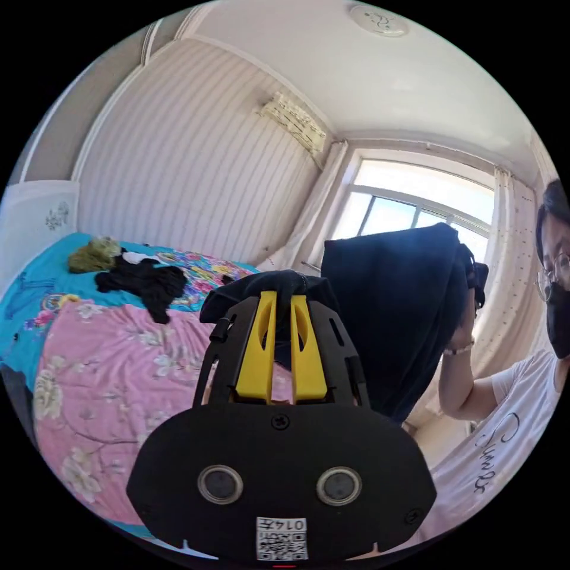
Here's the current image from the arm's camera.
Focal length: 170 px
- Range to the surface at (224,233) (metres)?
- 2.25 m
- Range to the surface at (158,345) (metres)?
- 0.60 m
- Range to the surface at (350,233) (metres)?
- 2.54 m
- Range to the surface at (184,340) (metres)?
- 0.72 m
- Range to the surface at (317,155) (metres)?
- 2.47 m
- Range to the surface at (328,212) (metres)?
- 2.51 m
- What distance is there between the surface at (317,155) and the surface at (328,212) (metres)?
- 1.23 m
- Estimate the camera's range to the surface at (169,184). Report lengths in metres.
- 1.50 m
